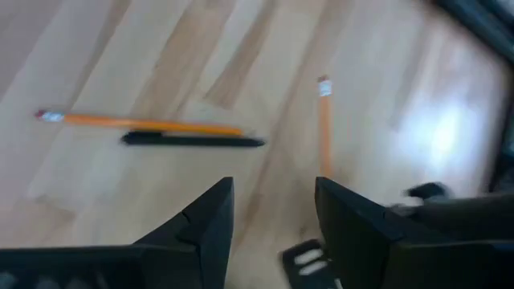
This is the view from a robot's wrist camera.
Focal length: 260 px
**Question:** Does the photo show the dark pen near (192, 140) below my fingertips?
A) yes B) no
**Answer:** B

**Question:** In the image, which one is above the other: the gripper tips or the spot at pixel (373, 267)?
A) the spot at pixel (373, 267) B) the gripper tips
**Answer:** B

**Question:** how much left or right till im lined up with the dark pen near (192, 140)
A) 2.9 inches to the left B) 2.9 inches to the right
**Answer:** A

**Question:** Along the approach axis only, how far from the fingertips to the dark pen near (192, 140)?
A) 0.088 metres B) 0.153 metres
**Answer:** B

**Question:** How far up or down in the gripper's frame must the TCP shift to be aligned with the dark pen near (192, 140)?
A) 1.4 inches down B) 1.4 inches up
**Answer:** A

